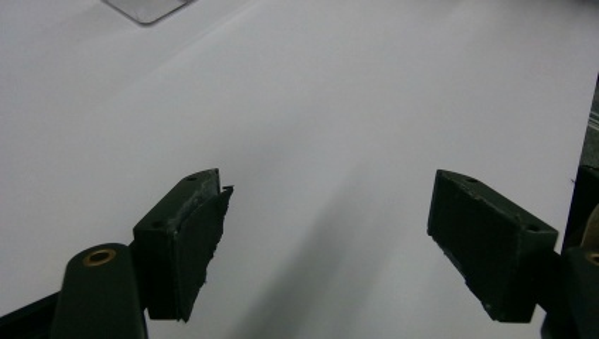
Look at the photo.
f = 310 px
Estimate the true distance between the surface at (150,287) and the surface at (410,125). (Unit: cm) That's roughly 18.8 cm.
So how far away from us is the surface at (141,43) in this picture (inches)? The surface at (141,43) sits about 8.8 in away.
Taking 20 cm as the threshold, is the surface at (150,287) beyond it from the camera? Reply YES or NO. NO
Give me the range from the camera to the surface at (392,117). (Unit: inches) Depth: 8.4 in.
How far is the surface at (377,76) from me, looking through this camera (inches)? Depth: 9.1 in.
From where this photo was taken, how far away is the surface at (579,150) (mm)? Depth: 216 mm.
